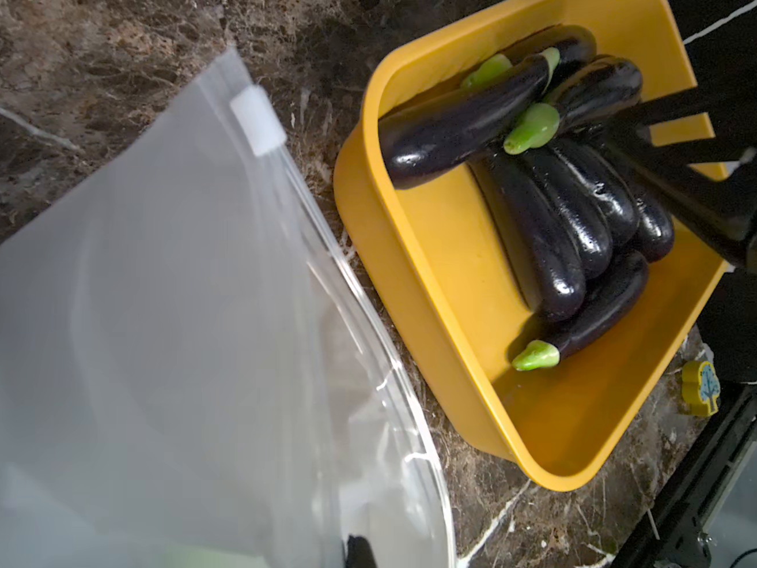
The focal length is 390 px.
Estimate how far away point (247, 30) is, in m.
0.23
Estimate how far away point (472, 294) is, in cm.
29.4
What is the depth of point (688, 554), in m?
0.39
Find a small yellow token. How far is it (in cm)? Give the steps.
Position in the image: (701, 390)
Edges: (700, 360), (700, 417)
Span in the image = 417 - 360 = 57 px
Real span ≈ 5.9 cm
Distance = focal length × real span / span in the image = 390 × 5.9 / 57 = 40.4 cm
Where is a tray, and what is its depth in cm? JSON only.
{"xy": [573, 437], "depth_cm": 25.4}
